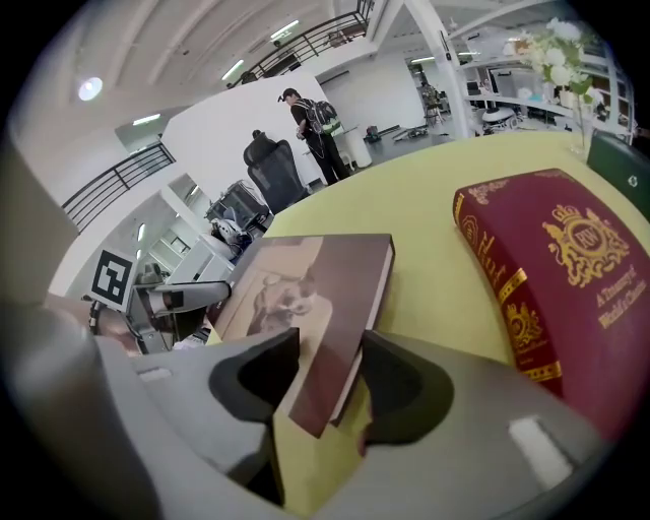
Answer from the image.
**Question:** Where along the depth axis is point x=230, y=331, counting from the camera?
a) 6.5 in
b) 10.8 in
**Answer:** a

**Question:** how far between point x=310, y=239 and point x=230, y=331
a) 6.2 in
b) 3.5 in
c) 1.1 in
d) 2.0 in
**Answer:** a

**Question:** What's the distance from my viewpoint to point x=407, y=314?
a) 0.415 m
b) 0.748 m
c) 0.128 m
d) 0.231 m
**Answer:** c

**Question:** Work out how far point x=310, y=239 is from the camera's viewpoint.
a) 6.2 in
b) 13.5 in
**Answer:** a

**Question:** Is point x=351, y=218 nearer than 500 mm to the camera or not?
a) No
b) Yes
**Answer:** b

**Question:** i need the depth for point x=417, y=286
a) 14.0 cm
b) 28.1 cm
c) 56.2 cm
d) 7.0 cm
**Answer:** a

